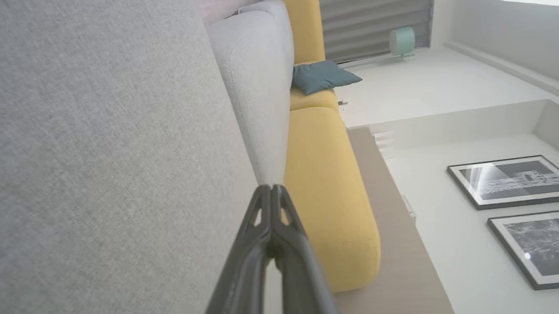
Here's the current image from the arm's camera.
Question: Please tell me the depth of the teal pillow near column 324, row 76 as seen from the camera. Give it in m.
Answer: 1.9 m

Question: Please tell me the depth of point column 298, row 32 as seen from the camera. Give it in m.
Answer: 2.7 m

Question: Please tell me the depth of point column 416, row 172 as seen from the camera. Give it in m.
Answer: 1.9 m

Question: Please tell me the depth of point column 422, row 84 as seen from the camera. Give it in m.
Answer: 2.5 m

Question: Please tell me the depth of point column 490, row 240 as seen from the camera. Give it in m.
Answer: 1.3 m

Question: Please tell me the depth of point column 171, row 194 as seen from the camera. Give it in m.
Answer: 0.2 m

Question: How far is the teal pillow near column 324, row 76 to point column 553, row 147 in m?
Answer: 1.7 m

